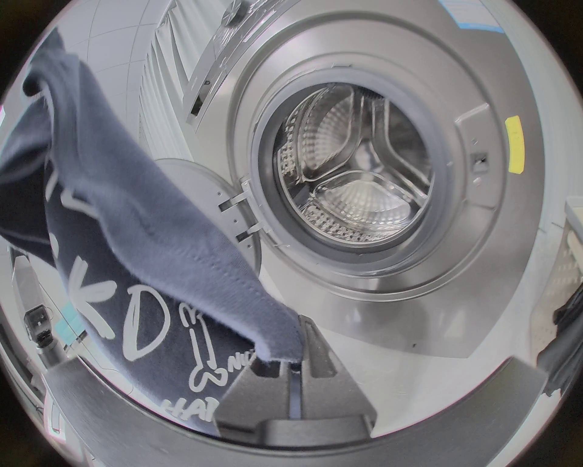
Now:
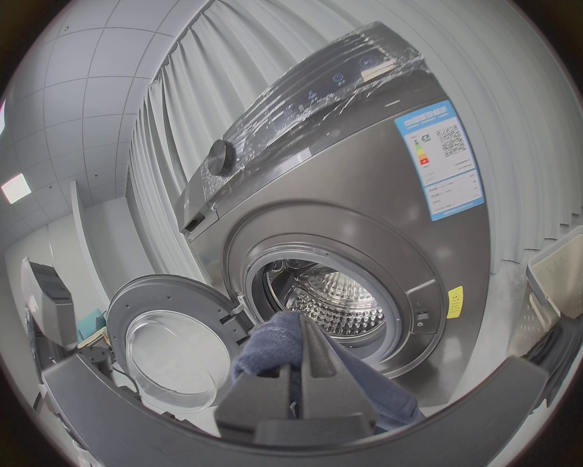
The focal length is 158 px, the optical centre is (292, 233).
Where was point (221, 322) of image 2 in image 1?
[220, 209]
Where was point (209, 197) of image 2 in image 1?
[219, 52]
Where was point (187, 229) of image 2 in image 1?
[192, 113]
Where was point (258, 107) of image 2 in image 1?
out of view
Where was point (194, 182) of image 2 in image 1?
[204, 56]
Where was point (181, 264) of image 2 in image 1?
hidden
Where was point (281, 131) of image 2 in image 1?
out of view
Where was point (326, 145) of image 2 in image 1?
out of view
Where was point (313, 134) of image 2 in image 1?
out of view
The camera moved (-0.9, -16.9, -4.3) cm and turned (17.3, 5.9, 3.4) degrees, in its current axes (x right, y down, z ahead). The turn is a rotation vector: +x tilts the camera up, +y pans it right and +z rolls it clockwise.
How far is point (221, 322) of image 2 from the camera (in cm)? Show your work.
In image 1: (220, 209)
Lens distortion: too large to triangulate
Estimated depth ≈ 34.1 cm
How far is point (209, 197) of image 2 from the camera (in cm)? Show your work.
In image 1: (219, 52)
Lens distortion: too large to triangulate
Estimated depth ≈ 27.0 cm
